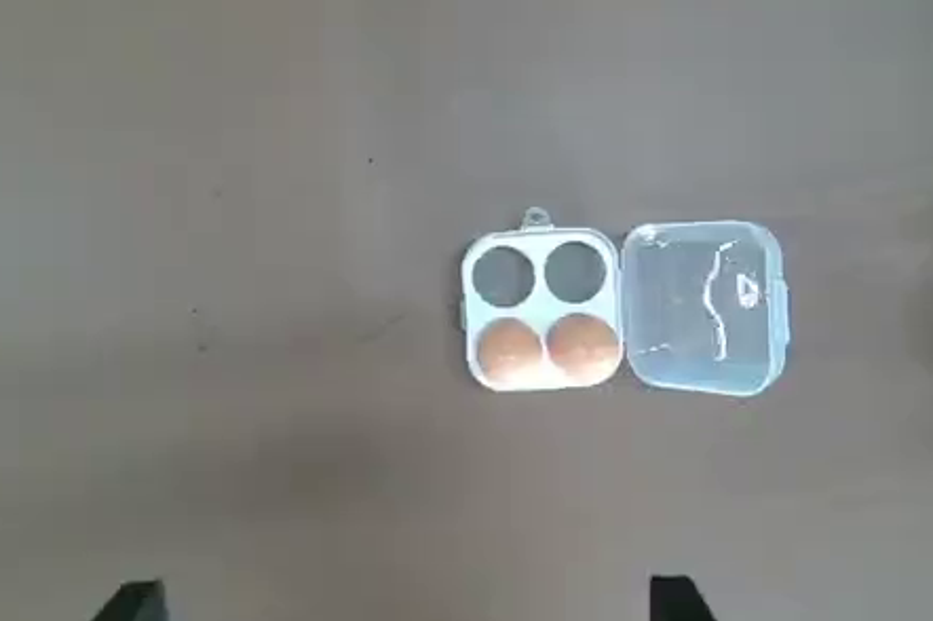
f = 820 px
- For alignment with the egg near (581,341), is a left correction of the hand required?
- no
- Depth to the egg near (581,341), please. Roughly is fine.
- 526 millimeters
